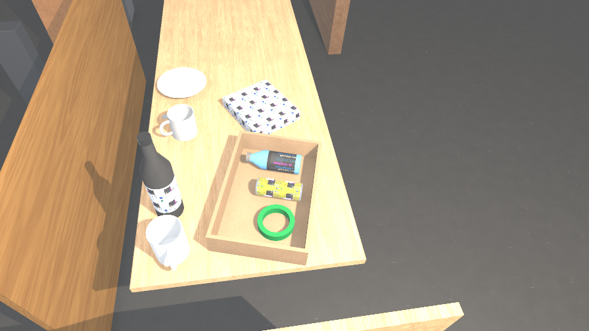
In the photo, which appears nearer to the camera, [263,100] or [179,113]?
[179,113]

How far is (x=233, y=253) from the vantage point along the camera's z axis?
982 mm

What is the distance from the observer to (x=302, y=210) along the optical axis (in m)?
1.084

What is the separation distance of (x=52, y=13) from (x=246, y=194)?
190.9 cm

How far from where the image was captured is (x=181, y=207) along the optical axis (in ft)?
3.409

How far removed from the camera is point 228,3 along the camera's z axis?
1.800 m

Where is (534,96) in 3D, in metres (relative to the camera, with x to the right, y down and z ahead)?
(1.596, -0.456, 2.483)

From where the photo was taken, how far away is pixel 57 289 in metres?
1.054

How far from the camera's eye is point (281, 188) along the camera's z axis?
3.506ft

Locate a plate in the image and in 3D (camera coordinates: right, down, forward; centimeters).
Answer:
(181,82), at (-42.5, -31.3, 140.8)

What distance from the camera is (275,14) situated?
1.762 m

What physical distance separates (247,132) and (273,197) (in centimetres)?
22.8

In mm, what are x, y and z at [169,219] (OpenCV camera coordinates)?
(-314, 136, 936)

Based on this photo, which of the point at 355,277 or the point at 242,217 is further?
the point at 355,277

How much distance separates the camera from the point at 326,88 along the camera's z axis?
7.882 feet

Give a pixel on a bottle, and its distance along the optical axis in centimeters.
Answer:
(275, 161), 112.6 centimeters

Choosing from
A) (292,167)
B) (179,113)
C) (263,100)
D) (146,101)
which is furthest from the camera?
(146,101)

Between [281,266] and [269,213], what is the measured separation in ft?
0.528

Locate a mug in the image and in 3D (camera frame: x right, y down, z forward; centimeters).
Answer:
(181, 127), at (-35.6, -11.9, 118.0)

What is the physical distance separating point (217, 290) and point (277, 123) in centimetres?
76.2
